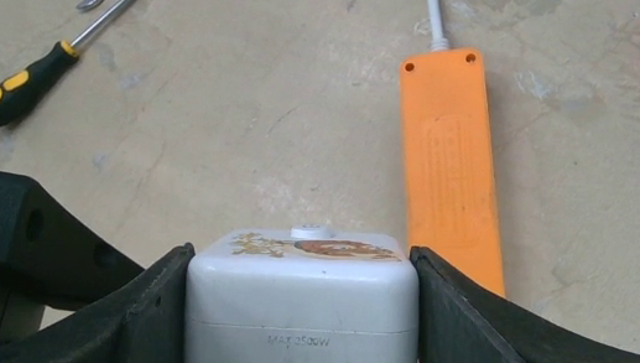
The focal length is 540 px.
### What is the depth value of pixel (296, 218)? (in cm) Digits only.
36.2

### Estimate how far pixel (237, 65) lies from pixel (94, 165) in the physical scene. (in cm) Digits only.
14.3

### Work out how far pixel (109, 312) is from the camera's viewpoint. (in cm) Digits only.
9.5

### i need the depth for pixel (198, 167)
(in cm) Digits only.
39.6

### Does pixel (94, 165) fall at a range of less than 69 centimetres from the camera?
Yes.

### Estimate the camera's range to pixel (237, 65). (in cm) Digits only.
40.6

